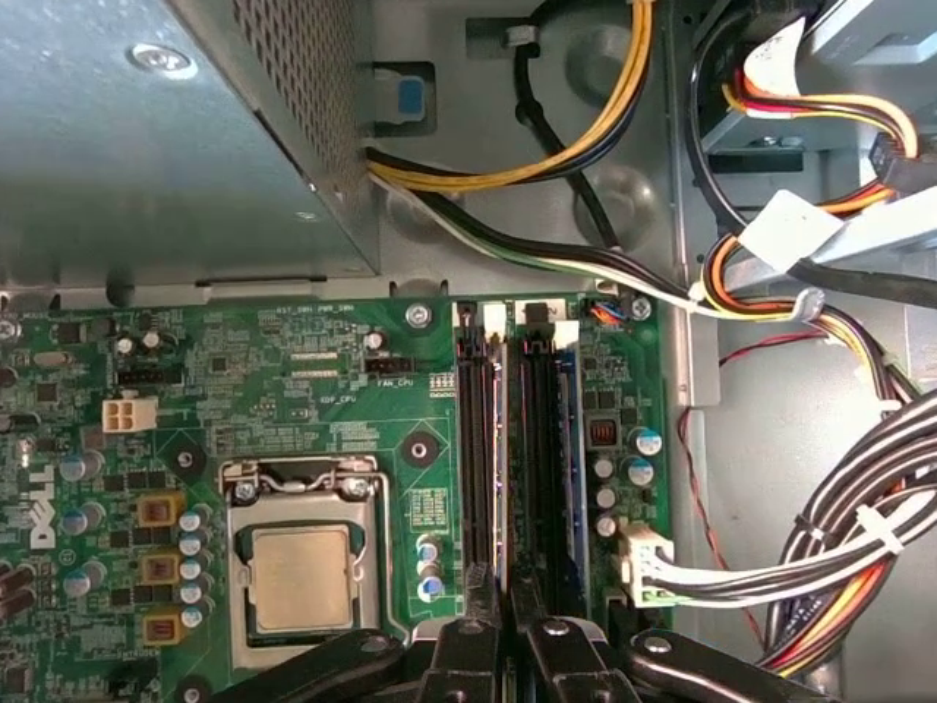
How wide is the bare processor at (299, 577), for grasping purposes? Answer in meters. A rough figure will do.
0.03 meters
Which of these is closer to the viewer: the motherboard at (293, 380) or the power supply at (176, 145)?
the power supply
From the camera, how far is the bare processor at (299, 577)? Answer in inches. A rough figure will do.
7 inches
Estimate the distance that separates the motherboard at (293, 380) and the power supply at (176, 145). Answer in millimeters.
113 millimeters
